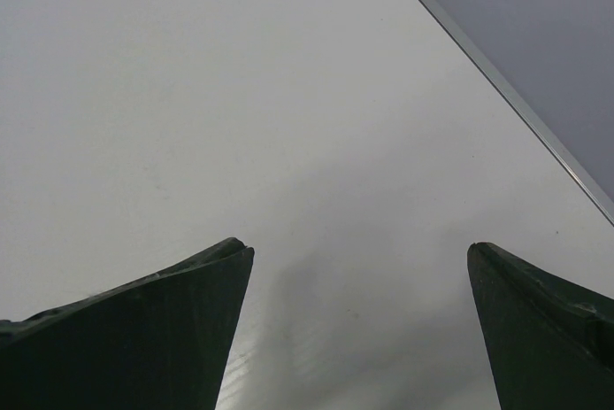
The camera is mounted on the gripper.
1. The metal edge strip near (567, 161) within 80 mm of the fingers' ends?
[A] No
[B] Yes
[A] No
